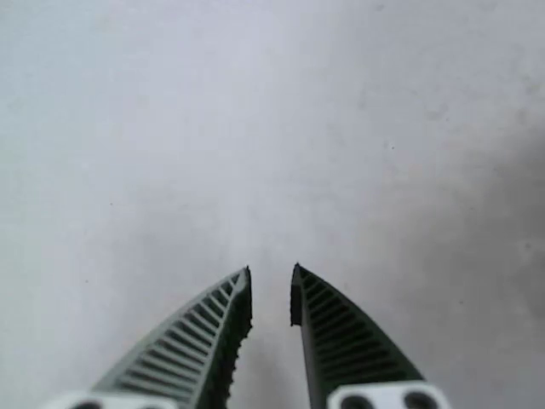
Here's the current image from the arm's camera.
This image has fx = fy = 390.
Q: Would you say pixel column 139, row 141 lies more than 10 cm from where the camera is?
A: yes
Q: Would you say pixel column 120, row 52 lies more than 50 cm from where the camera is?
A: no
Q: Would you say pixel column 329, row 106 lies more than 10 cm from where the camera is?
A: yes
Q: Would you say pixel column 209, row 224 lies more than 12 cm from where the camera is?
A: yes
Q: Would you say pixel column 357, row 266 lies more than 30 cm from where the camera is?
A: no
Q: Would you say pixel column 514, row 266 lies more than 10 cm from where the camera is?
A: yes
